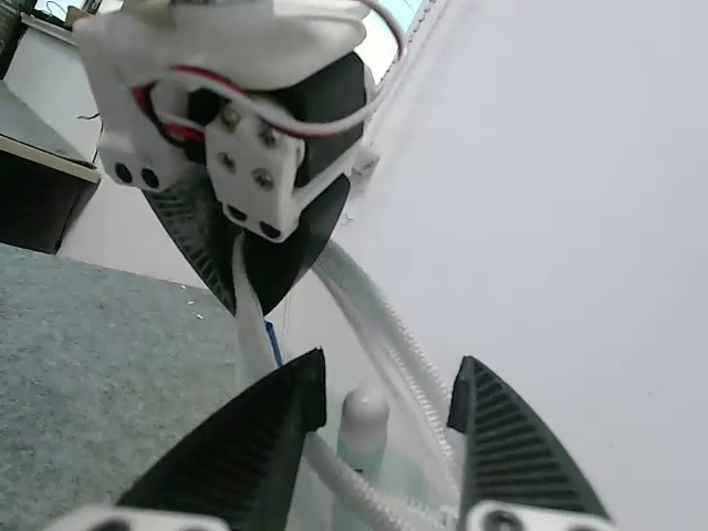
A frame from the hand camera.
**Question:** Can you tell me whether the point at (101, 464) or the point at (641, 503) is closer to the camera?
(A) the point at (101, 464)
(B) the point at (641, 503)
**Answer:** A

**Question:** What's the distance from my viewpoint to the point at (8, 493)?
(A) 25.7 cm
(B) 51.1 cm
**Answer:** A

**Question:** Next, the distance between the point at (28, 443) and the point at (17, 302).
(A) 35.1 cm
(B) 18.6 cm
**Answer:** B

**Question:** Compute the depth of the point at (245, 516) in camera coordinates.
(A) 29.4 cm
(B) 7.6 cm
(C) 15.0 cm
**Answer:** B

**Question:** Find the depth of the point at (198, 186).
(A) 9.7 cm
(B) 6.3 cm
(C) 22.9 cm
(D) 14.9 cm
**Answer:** D

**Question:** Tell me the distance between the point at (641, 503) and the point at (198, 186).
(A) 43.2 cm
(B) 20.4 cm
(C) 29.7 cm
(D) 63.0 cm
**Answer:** A

